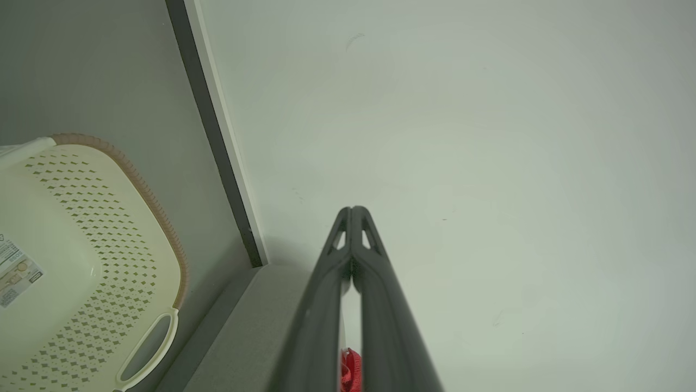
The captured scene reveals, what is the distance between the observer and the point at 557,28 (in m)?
0.33

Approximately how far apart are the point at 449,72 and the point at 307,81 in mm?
221

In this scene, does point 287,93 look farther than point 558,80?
Yes

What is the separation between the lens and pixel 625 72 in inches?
13.35

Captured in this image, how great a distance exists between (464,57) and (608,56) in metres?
0.19

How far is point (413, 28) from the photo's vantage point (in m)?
0.37

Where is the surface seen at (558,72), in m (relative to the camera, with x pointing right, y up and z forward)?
(0.290, 0.161, 0.354)

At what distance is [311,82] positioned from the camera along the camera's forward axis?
434 millimetres

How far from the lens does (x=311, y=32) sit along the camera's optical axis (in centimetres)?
39.9

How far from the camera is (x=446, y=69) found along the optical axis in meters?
0.38

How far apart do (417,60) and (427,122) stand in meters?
0.09

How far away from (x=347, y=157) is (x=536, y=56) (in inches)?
12.42

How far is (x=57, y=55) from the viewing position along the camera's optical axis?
25.4 centimetres

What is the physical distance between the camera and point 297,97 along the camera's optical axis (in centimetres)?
45.1

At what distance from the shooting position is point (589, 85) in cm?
35.2

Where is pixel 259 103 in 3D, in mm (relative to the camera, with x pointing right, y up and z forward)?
(-158, 153, 471)

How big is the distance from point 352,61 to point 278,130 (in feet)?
0.59

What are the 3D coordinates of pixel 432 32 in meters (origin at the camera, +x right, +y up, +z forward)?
(0.118, 0.218, 0.367)

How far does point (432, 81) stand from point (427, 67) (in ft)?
0.07
